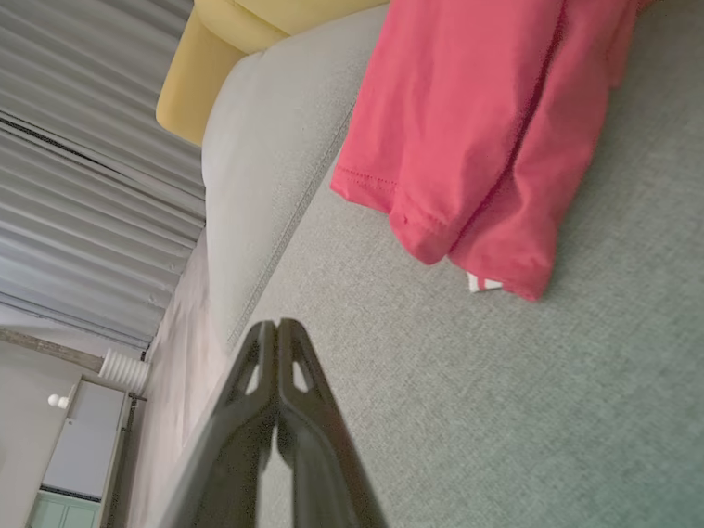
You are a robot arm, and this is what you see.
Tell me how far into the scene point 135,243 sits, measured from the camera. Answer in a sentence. In camera coordinates, point 135,243 has a depth of 358.9 cm.
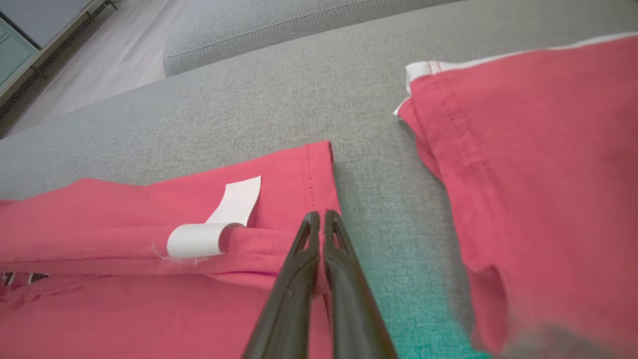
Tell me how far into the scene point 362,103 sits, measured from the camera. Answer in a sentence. In camera coordinates, point 362,103 has a depth of 17.3 cm.
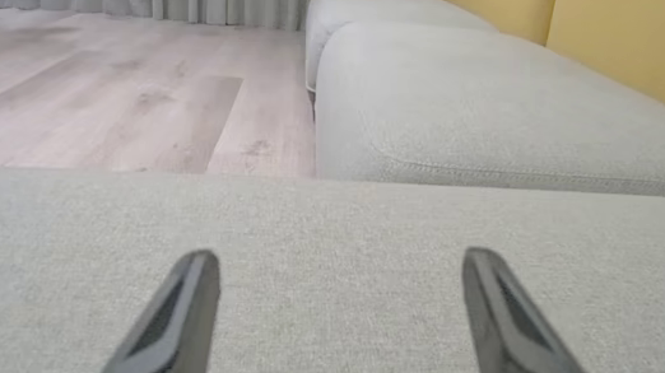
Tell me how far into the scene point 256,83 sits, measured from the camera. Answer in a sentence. In camera coordinates, point 256,83 has a depth of 237.5 cm.
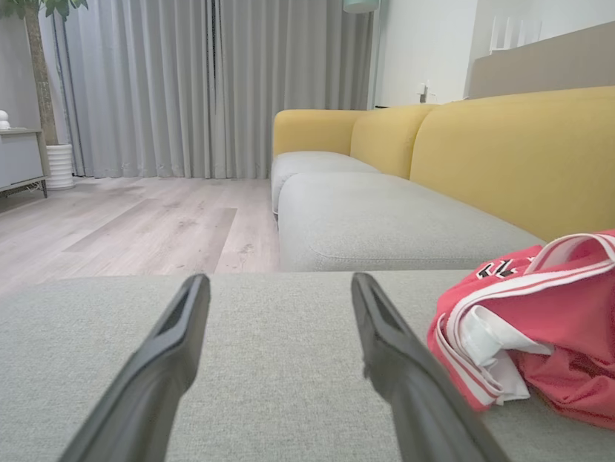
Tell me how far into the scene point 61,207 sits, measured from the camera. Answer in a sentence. In camera coordinates, point 61,207 has a depth of 229.8 cm.
